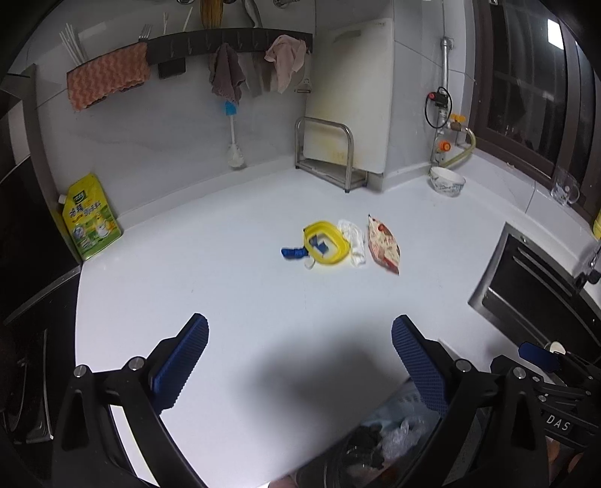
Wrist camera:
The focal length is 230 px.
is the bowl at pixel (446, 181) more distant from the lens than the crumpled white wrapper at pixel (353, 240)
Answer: Yes.
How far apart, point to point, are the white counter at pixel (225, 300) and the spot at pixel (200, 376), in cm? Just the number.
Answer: 11.7
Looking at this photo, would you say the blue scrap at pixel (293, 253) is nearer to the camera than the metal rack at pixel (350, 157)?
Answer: Yes.
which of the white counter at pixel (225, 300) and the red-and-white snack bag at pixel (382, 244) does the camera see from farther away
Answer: red-and-white snack bag
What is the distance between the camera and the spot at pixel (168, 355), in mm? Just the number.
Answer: 70
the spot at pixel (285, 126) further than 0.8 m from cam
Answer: No.
